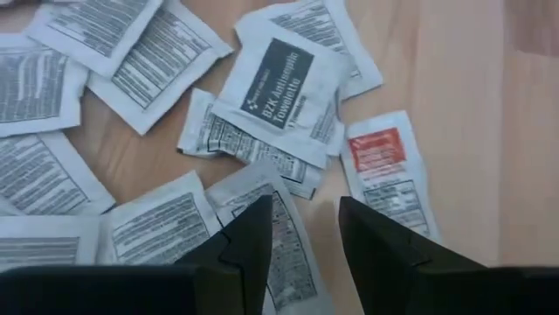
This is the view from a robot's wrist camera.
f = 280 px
For this image, determine the depth of pixel [71, 101].
(a) 11.5 centimeters
(b) 19.2 centimeters
(a) 11.5 centimeters
is the printed packet seen at [281, 229] further away than 30 centimeters from cam
(a) Yes
(b) No
(b) No
Determine whether pixel [438, 149] is positioned at a distance of less than 20 centimeters from the camera.
(a) No
(b) Yes
(b) Yes
Find the distance between pixel [120, 44] and the camera.
(a) 12.1 centimeters
(b) 17.2 centimeters
(c) 8.6 centimeters
(a) 12.1 centimeters
